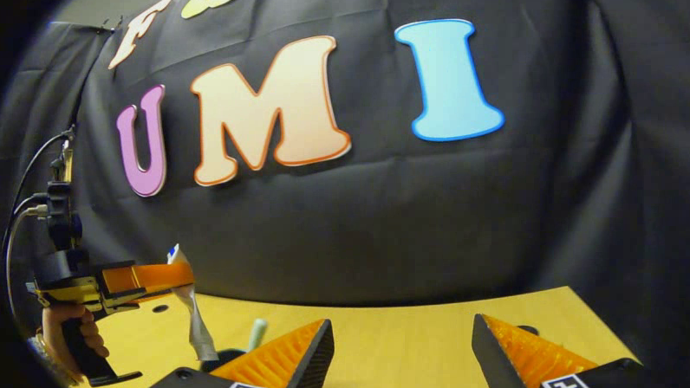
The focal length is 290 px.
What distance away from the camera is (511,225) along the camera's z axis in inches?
17.90

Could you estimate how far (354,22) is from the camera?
1.660 feet

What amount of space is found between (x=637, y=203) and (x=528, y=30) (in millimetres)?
501

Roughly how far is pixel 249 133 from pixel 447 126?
409 mm

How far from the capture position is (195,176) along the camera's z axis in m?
0.617

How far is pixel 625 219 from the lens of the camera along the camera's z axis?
362 millimetres

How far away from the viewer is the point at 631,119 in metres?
0.341

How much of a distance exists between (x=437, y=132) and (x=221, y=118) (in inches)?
18.72

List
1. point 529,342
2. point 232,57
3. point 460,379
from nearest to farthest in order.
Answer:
point 529,342 → point 460,379 → point 232,57

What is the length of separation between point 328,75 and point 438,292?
0.548 meters

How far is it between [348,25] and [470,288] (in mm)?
687

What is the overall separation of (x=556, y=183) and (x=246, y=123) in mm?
660

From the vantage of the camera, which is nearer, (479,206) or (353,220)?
(479,206)

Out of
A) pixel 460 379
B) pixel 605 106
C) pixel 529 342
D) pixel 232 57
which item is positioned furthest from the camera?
pixel 232 57

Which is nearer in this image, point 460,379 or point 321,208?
point 460,379

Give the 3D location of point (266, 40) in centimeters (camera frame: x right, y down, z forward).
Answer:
(-20.8, -40.9, 55.1)

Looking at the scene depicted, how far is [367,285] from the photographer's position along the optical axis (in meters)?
0.538

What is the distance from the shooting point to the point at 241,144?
57.9 centimetres

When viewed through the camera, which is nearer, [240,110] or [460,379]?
[460,379]

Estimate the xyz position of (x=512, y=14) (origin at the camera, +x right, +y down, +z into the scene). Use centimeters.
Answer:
(33.1, -46.1, 40.1)

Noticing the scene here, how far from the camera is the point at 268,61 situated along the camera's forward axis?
55.1cm

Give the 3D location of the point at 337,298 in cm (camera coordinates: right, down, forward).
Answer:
(-2.4, 25.2, 56.0)

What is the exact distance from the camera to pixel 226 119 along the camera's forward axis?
0.580 m
